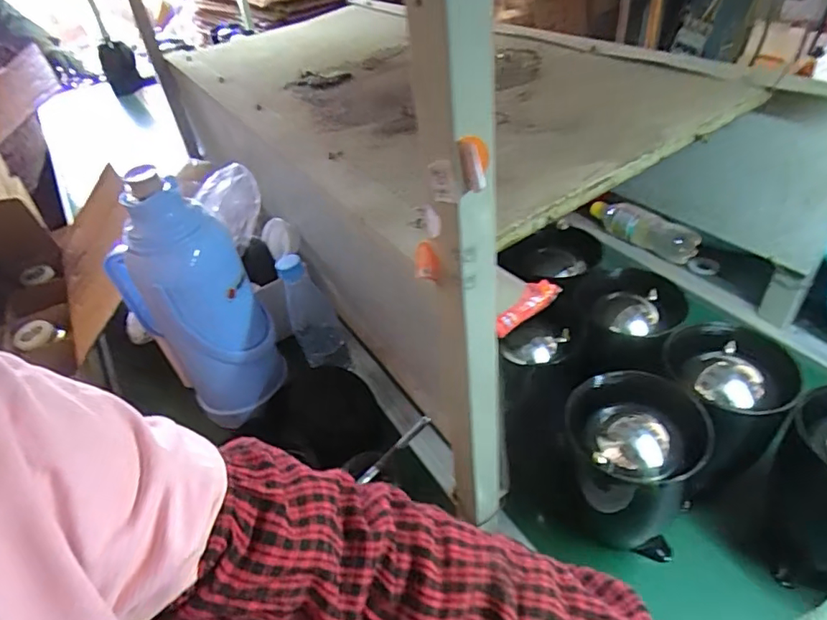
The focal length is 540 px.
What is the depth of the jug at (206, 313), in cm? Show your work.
Edge pixels: (124, 175), (279, 389)
Real size ≈ 34.7 cm
Size in pixels = sqrt((279 - 124)^2 + (389 - 175)^2) = 264 px
Depth = focal length * real size / size in pixels = 540 * 34.7 / 264 = 71.0 cm
